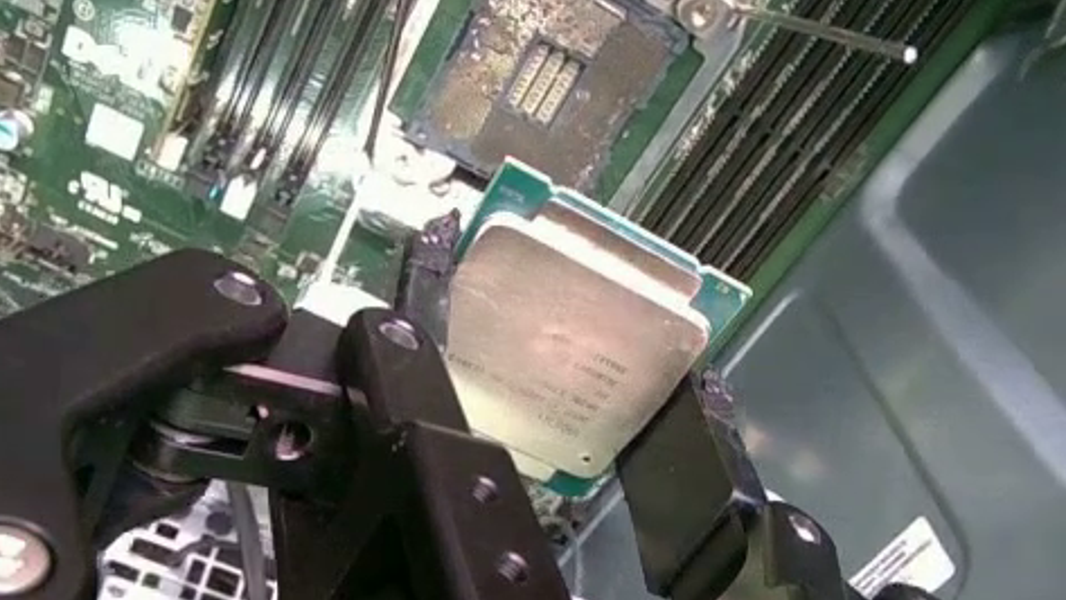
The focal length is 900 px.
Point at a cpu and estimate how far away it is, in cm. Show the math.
Position in the image: (580, 310)
Endpoints: (450, 277), (667, 397)
Size in the image = sqrt((667 - 450)^2 + (397 - 277)^2) = 248 px
True size: about 4.2 cm
Distance = focal length * true size / size in the image = 900 * 4.2 / 248 = 15.2 cm
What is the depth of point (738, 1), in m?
0.217
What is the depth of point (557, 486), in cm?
16.5
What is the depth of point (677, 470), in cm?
14.4
